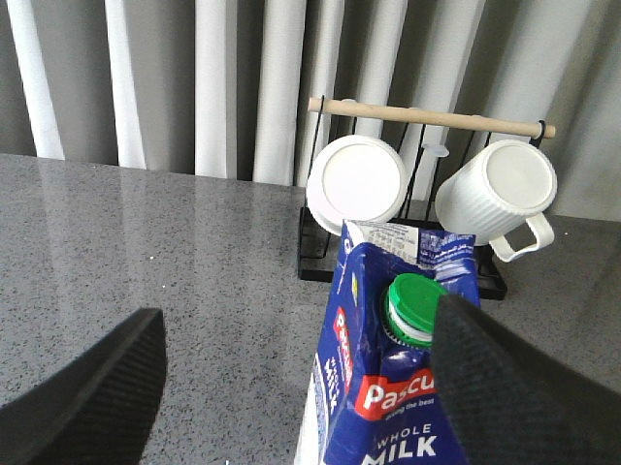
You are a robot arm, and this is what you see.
L/R of the cup seen at (501, 191) w.r.t. gripper ... right
gripper tip distance to the black rack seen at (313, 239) ... 17.5 in
remaining gripper advance to the cup seen at (501, 191) ... 11.9 in
